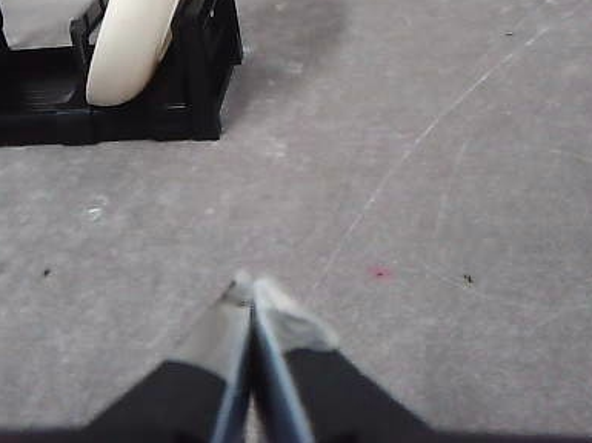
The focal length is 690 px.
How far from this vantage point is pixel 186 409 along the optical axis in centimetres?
8.4

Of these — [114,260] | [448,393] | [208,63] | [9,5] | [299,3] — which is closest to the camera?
[448,393]

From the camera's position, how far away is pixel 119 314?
0.31 meters

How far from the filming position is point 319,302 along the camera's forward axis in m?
0.30

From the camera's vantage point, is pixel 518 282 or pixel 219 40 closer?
pixel 518 282

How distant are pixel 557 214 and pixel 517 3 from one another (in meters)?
0.26

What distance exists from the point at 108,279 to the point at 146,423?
0.836ft

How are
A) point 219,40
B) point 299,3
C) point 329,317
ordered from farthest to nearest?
point 299,3 → point 219,40 → point 329,317

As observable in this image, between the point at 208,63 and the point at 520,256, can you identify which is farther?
the point at 208,63

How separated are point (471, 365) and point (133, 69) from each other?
0.23 meters

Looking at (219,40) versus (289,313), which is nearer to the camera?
(289,313)

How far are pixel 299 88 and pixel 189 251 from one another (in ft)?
0.55

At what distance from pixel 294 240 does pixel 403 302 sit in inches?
2.51

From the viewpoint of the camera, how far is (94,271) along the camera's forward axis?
330 millimetres

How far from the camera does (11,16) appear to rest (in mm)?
625

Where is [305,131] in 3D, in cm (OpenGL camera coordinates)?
(0.6, 5.4, -41.1)

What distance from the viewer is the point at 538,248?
0.31 m

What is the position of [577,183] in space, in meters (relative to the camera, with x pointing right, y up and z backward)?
(0.136, 0.019, -0.346)

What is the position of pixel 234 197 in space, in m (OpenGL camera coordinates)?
(-0.033, 0.013, -0.366)

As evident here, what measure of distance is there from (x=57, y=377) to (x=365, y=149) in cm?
20.1

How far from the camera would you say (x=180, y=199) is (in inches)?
14.53

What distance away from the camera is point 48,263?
0.34 meters

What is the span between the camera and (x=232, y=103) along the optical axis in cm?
44.9
